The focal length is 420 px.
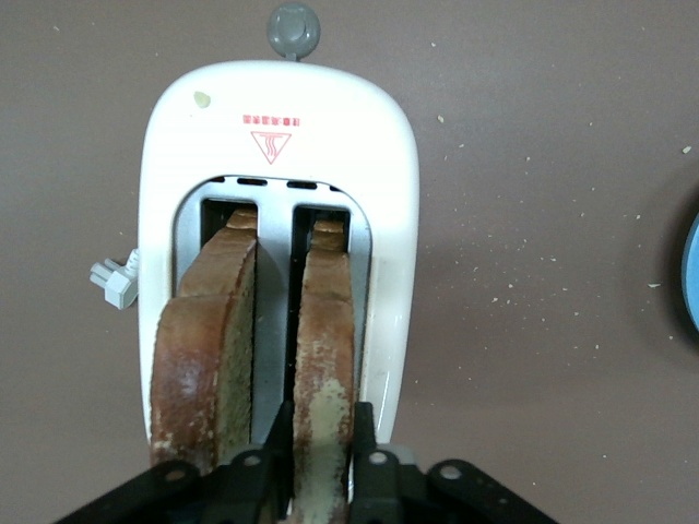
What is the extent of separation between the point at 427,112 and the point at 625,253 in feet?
0.66

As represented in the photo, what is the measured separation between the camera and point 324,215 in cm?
19.6

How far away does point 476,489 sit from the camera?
0.10 m

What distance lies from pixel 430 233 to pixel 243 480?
0.880 feet

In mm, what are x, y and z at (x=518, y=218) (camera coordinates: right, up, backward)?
(134, 39, -343)

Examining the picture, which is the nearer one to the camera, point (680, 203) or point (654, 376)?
point (680, 203)

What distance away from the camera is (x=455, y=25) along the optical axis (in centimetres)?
31.7

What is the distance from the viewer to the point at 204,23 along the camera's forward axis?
319 millimetres

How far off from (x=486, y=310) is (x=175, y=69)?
316 millimetres

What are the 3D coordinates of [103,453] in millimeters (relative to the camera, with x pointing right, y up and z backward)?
(-232, -174, -389)

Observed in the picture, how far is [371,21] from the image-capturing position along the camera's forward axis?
31.7 centimetres

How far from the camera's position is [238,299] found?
0.15 meters

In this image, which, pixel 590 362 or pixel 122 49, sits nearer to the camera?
pixel 122 49

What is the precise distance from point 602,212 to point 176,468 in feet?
1.16

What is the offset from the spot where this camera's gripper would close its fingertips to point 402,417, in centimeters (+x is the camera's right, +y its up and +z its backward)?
(5.5, -7.3, -21.5)

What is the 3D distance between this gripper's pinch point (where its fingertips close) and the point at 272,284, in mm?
68

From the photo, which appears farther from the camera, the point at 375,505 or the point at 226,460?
the point at 226,460

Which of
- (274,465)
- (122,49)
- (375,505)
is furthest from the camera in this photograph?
(122,49)

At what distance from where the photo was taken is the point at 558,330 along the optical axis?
1.183 feet

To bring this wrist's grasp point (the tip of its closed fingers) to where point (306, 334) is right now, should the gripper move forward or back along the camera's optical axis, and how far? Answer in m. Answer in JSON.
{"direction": "back", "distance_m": 0.036}

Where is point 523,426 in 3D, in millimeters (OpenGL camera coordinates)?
(153, -144, -378)

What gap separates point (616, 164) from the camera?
1.096 ft

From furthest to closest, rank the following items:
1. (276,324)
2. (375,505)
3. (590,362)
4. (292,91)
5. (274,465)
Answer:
(590,362) > (276,324) > (292,91) > (274,465) > (375,505)

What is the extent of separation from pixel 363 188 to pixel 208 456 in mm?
117

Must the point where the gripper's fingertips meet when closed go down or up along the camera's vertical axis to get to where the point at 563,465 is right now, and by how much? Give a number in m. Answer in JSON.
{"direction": "down", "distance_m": 0.121}

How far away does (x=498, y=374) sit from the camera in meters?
0.37

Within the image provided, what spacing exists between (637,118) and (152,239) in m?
0.36
